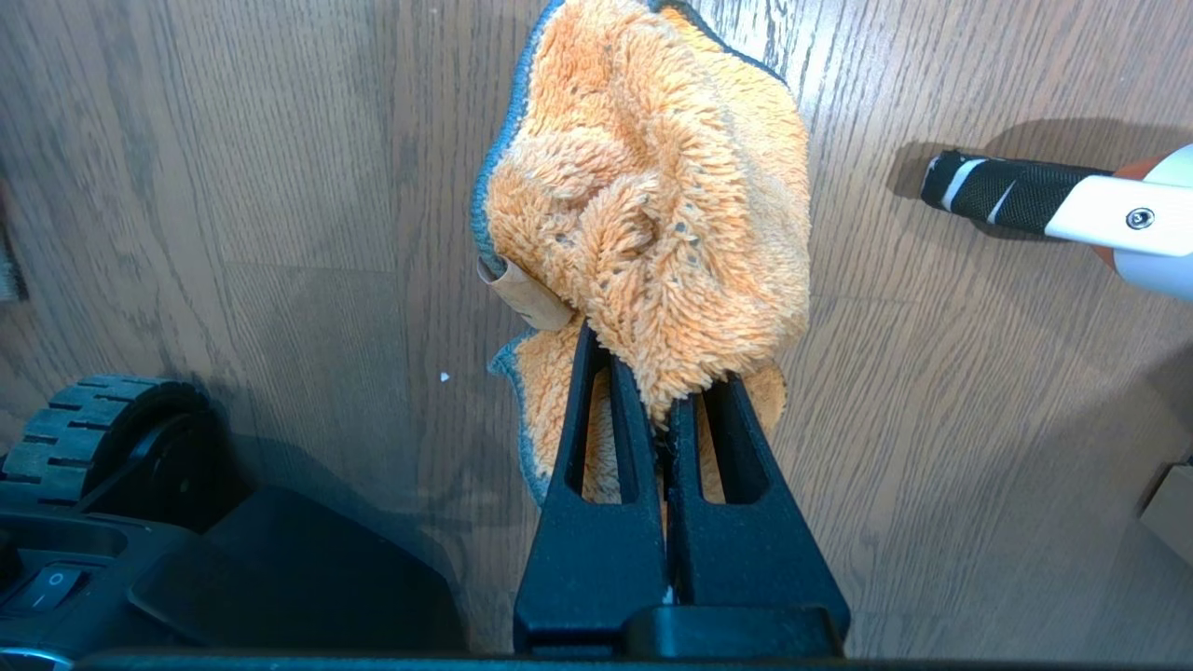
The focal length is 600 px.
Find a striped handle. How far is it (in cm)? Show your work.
Pixel: (1004, 192)
Edge pixels: (1010, 227), (1018, 161)
Span in the image = sqrt((1018 - 1010)**2 + (227 - 161)**2) = 66 px
Actual span ~ 3.5 cm
Depth = focal length * actual span / span in the image = 600 * 3.5 / 66 = 31.8 cm
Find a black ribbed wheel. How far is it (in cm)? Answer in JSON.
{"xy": [80, 439], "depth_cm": 36.1}
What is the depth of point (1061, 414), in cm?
46.3
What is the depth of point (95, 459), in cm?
35.8
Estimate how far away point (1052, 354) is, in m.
0.442
